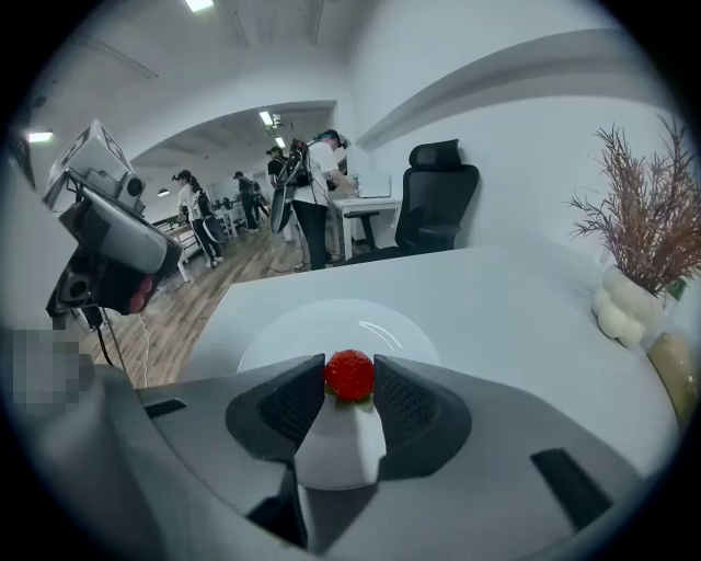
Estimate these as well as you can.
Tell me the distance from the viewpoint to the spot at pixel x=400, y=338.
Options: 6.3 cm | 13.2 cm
13.2 cm
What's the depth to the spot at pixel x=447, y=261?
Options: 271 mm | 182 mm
271 mm
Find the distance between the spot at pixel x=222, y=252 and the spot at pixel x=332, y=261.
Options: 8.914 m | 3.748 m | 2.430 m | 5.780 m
2.430 m
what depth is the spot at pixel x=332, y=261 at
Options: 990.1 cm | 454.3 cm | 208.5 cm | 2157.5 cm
208.5 cm
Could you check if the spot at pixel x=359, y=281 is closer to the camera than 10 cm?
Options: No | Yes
No
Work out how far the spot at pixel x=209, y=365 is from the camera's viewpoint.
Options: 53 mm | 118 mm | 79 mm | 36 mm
118 mm
